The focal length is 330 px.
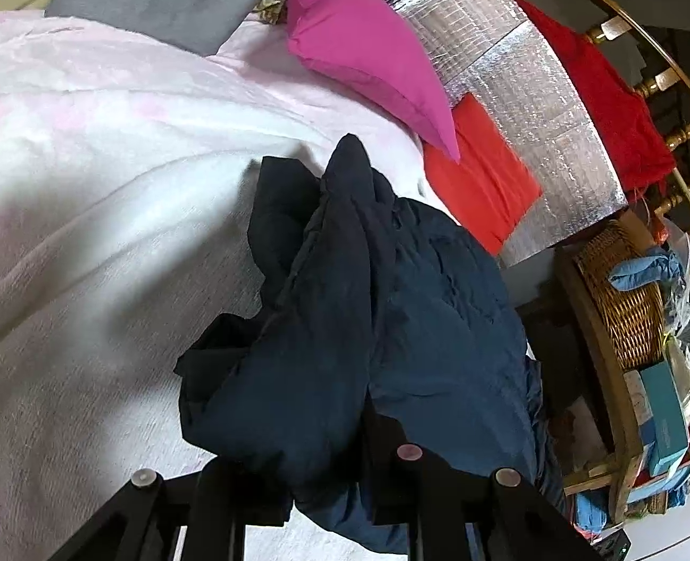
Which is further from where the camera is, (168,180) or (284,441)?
(168,180)

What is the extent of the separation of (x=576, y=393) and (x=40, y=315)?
133.0 cm

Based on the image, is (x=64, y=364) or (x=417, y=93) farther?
(x=417, y=93)

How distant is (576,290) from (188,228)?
1.118 metres

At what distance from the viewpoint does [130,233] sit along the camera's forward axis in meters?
0.151

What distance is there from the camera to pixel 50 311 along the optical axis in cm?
10.1

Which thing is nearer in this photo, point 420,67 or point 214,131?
point 214,131

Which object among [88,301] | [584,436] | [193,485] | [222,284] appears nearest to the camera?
[193,485]

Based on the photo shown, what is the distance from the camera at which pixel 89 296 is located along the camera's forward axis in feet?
0.393

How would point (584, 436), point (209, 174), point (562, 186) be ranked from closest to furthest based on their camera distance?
point (209, 174), point (584, 436), point (562, 186)

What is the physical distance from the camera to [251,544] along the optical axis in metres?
0.116

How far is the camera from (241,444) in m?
0.072

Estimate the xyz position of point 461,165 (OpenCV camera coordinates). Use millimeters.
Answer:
(319, -315, 817)

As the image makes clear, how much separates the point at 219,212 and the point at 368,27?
0.365 m

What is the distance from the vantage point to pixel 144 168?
17.7cm

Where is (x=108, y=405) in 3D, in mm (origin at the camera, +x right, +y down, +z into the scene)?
(-100, 52, 105)

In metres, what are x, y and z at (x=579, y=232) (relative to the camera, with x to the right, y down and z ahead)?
(0.861, -0.194, 0.967)

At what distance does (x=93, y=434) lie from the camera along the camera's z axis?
0.094m

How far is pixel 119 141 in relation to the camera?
16.9 centimetres

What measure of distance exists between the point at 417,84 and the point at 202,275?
0.448 metres

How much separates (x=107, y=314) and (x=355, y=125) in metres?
0.477

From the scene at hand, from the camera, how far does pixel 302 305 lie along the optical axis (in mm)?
110

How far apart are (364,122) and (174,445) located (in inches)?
20.51
